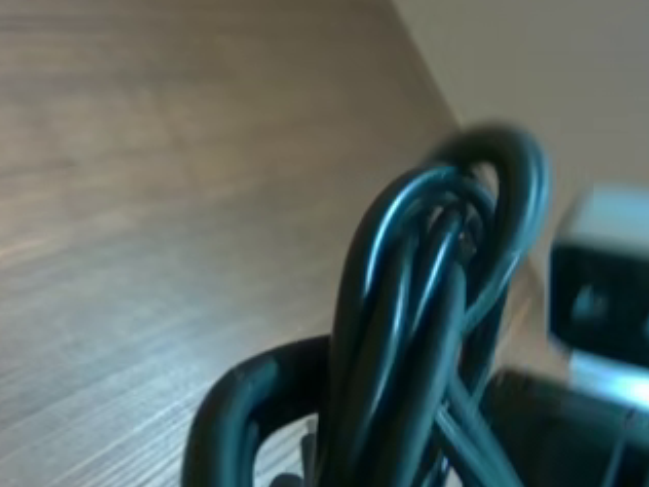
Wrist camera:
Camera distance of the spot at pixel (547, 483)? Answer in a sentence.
The spot at pixel (547, 483) appears at a camera distance of 6.5 in.
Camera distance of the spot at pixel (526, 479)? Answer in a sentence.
The spot at pixel (526, 479) appears at a camera distance of 6.6 in.
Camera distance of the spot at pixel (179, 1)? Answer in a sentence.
The spot at pixel (179, 1) appears at a camera distance of 22.8 in.
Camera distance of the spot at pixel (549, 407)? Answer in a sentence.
The spot at pixel (549, 407) appears at a camera distance of 7.3 in.
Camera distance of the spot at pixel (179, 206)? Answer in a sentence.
The spot at pixel (179, 206) appears at a camera distance of 19.3 in.
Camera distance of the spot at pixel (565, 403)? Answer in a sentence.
The spot at pixel (565, 403) appears at a camera distance of 7.3 in.
